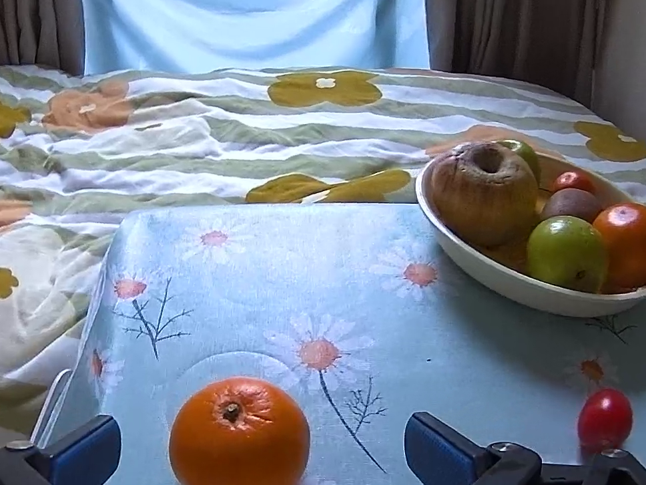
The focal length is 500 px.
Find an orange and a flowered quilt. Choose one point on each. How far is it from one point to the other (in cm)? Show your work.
Orange: pixel (239, 443), depth: about 18.0 cm
Flowered quilt: pixel (71, 165), depth: about 90.8 cm
Offset across the image: about 50.0 cm
Depth offset = 90.8 - 18.0 = 72.8 cm
Distance = sqrt(offset across the image^2 + depth offset^2) = sqrt(50.0^2 + 72.8^2) = 88.3 cm
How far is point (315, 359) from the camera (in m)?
0.264
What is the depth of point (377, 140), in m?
0.877
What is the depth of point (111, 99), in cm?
113.0
